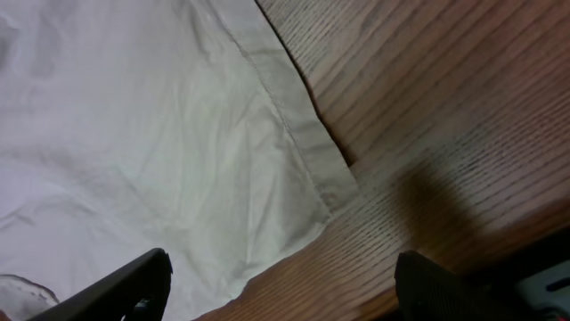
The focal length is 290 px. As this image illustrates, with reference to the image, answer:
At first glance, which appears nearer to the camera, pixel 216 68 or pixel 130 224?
pixel 216 68

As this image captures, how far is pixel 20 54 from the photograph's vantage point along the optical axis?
25.7cm

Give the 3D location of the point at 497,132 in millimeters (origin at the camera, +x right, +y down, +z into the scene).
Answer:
(144, -18, 192)

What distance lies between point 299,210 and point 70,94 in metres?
0.234

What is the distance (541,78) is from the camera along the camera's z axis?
176 millimetres

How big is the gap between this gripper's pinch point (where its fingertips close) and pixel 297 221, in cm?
9.6

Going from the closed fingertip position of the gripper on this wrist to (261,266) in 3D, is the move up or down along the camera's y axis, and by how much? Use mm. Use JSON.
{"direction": "down", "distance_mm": 39}

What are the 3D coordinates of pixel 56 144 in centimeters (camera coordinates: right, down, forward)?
(-22.3, -1.5, 28.3)

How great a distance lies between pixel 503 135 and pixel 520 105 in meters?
0.021

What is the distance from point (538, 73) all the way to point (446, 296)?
0.182 meters

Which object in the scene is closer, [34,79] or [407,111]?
[407,111]

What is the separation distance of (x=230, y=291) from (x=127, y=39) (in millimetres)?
225

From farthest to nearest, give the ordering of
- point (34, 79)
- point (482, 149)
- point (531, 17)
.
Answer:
point (34, 79)
point (482, 149)
point (531, 17)

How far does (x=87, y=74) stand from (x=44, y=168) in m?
0.126

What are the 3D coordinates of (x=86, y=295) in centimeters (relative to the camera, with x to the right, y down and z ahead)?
(-4.3, 3.0, 6.3)

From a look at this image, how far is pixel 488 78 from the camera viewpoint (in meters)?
0.183

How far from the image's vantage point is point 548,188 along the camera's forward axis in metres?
0.196

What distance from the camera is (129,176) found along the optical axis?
0.275 meters

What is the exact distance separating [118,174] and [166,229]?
0.231ft

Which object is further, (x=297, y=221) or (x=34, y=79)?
(x=34, y=79)

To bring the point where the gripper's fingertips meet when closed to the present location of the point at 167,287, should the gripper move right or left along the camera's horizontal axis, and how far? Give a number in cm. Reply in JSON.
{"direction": "left", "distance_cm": 3.8}

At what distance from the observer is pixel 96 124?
26.4 centimetres

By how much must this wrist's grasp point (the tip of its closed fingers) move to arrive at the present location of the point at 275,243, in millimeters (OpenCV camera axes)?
(-4, 22, 99)

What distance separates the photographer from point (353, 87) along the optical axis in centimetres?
20.3

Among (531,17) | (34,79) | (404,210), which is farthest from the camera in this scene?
(34,79)

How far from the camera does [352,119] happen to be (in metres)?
0.211

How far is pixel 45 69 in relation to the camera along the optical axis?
256 millimetres
